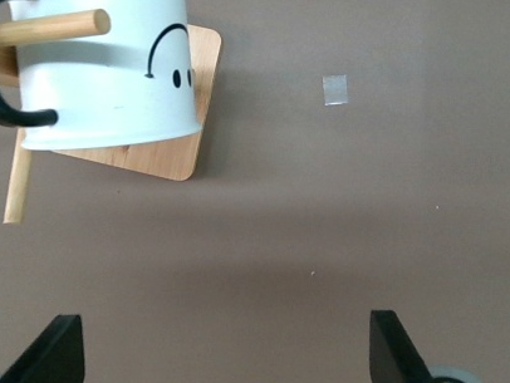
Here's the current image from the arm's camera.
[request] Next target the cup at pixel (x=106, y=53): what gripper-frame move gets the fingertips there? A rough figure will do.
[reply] 2 in left, 4 in up, 3 in forward
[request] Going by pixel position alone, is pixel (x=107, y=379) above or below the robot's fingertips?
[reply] below
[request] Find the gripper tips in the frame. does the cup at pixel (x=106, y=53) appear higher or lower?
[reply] higher
